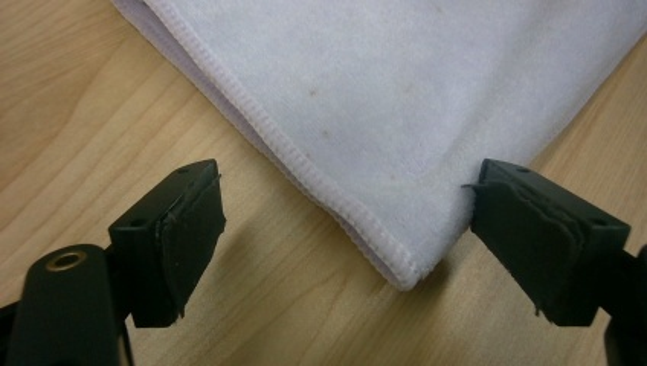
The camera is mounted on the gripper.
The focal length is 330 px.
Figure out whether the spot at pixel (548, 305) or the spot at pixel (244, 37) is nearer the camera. The spot at pixel (548, 305).
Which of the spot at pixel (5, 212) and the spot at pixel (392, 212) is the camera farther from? The spot at pixel (5, 212).
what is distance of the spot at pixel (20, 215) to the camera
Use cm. 10.9 centimetres.
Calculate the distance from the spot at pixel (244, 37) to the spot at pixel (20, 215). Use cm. 9.5 centimetres.
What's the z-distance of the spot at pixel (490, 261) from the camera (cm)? 11.2 centimetres.
